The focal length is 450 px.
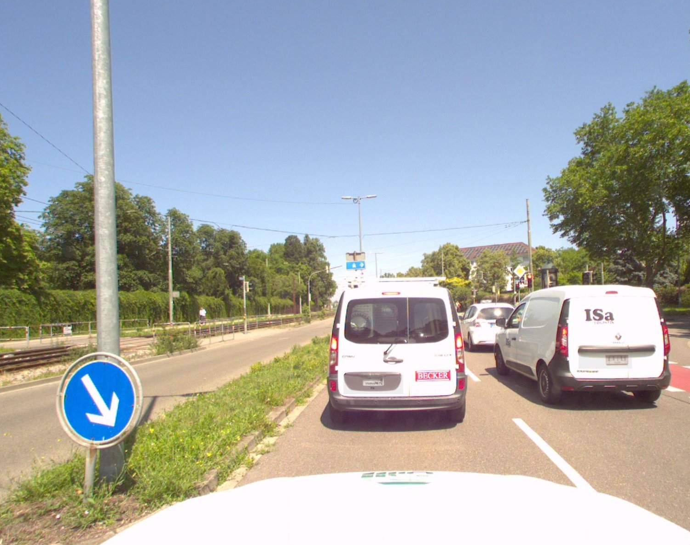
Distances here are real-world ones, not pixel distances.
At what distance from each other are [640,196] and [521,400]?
125 ft

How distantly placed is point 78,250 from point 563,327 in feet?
172

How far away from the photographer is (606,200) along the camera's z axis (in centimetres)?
3498

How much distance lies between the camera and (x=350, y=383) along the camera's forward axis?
5190 mm

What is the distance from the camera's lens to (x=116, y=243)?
45887mm

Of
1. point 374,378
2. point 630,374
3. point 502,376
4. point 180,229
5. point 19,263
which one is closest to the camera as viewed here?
point 374,378

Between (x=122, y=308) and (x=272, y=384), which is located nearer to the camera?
(x=272, y=384)

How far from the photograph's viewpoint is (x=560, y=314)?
608 centimetres

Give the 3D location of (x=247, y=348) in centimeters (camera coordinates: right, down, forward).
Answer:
(-373, 299, 1780)

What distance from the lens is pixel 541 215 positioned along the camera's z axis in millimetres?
40356

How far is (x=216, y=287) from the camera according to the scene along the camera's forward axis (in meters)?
58.6

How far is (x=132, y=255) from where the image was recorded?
46314 millimetres

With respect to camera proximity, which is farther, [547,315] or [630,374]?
[547,315]

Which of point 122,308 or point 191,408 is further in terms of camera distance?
point 122,308

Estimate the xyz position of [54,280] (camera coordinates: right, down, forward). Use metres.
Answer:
(-29.78, 0.99, 49.76)

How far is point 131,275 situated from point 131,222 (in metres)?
4.92

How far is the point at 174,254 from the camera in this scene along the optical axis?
46533mm

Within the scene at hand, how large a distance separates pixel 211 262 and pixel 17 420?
209 feet

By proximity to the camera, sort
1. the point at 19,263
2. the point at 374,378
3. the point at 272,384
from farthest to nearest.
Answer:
the point at 19,263
the point at 272,384
the point at 374,378

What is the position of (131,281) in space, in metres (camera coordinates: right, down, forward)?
(-19.57, 0.99, 43.99)

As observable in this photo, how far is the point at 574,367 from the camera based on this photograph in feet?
19.2

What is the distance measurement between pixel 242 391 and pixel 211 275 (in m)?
54.9

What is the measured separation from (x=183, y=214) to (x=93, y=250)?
339 inches
